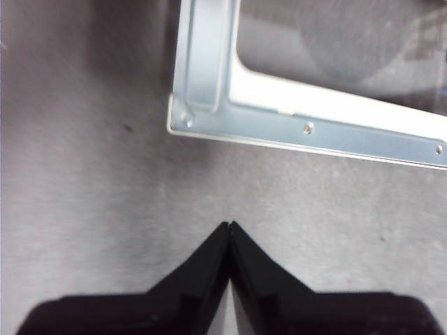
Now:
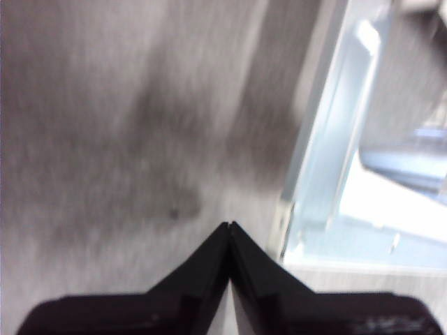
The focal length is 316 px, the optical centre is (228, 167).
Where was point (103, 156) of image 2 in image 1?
[66, 90]
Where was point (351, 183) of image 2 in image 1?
[237, 74]
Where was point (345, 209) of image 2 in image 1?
[236, 95]
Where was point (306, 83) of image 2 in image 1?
hidden
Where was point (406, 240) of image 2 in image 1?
[333, 126]
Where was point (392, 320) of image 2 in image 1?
on the gripper
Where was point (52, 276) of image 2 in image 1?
[50, 167]
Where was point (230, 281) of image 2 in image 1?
on the gripper
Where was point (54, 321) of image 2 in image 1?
on the gripper
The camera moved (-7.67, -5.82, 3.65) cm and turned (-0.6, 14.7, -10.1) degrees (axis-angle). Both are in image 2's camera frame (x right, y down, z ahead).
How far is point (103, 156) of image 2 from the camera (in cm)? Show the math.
Same point in image 1: (66, 90)
Lens distortion: small
Without the rotation = (66, 90) rotated by (0.6, -14.7, 10.1) degrees = (-34, 31)
Parallax in x = -34 − 103 = -137 px
Pixels from centre = -34 − 228 = -262 px
Depth = (focal length × move right − pixels from centre × move ahead) / parallax = (316 × (-7.67) − (-262) × 3.65) / (-137) = (-2423.72 − (-956.3)) / (-137) = -1467.42 / (-137) = 10.7 cm
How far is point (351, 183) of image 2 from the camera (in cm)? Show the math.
Same point in image 1: (237, 74)
Lens distortion: small
Without the rotation = (237, 74) rotated by (0.6, -14.7, 10.1) degrees = (172, 64)
Parallax in x = 172 − 351 = -179 px
Pixels from centre = 172 − 228 = -56 px
Depth = (focal length × move right − pixels from centre × move ahead) / parallax = (316 × (-7.67) − (-56) × 3.65) / (-179) = (-2423.72 − (-204.4)) / (-179) = -2219.32 / (-179) = 12.4 cm
